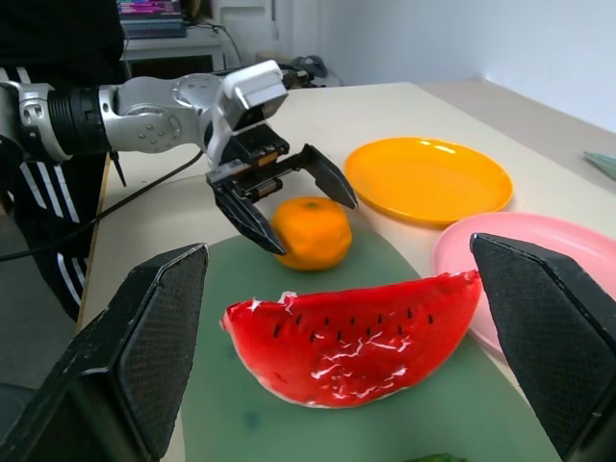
> Can you tell me whether the spot at pixel column 231, row 134 or the spot at pixel column 139, row 330 is closer to the camera?
The spot at pixel column 139, row 330
> What's the range from the camera to the spot at pixel column 381, row 318 (cm)? Roughly is fine.
22 cm
> Tell me if the spot at pixel column 591, row 121 is beyond 100 cm from the camera. Return a boolean.
False
> distance camera the spot at pixel column 121, row 307
Give it in cm. Roughly is fine.
7 cm
> i need the depth for the spot at pixel column 102, row 317
Give it in cm. Roughly is fine.
6 cm
> Estimate the camera's range to the spot at pixel column 450, row 373. Give it in cm. Roughly is fine.
26 cm
> The spot at pixel column 591, row 121 and the spot at pixel column 102, row 317: distance (cm)? Roughly is fine.
85 cm
